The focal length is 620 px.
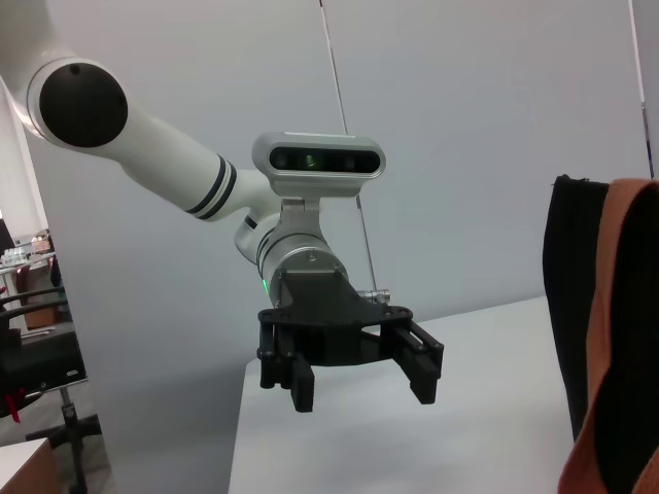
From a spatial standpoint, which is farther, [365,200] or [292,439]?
[365,200]

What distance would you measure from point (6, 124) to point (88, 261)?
3057mm

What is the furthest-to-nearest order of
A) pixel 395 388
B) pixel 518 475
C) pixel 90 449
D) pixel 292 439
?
pixel 90 449 → pixel 395 388 → pixel 292 439 → pixel 518 475

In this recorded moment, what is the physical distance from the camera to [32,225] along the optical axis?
11.375 ft

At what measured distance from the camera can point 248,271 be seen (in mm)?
845

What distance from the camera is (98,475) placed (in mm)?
1912

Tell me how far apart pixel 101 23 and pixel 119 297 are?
1.151 feet

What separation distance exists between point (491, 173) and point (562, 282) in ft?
1.905

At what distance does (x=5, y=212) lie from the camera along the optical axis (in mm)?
3437

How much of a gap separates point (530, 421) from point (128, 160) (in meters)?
0.387

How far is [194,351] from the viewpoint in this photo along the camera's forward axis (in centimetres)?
84.5

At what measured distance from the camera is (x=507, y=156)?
870mm

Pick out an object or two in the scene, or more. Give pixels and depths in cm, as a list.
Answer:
- office chair (41,382): 165.7 cm

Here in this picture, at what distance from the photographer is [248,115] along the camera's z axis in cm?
82.4

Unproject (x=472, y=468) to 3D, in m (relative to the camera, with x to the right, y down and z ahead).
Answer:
(0.099, 0.161, 0.458)

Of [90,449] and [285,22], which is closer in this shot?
[285,22]

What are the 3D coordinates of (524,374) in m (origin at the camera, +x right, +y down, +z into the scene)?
(0.186, 0.124, 0.621)

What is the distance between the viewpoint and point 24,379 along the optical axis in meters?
1.636
